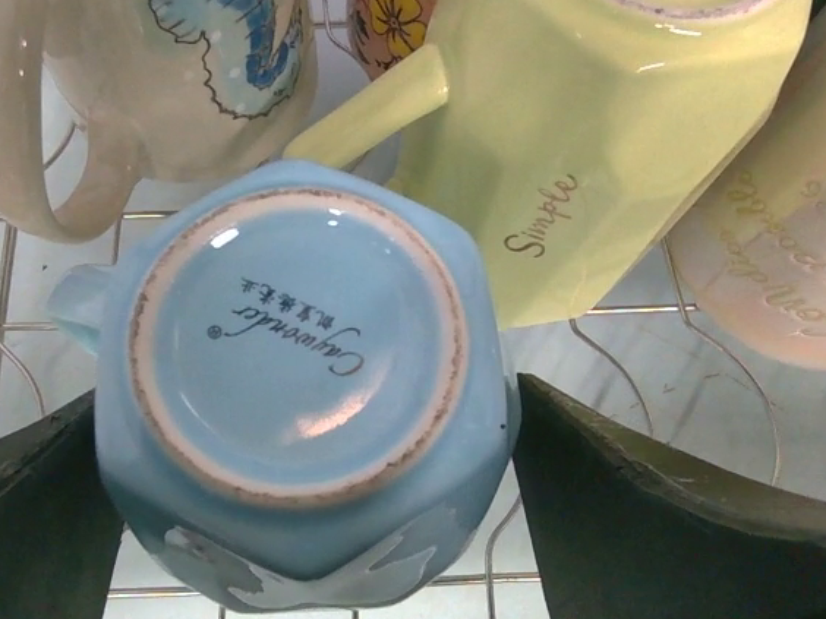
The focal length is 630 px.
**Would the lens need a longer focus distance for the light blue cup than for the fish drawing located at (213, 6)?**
No.

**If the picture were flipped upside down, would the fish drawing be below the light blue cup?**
Yes.

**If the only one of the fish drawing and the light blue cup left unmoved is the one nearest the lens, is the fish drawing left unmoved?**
No.

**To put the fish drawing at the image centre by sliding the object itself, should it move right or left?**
Right.

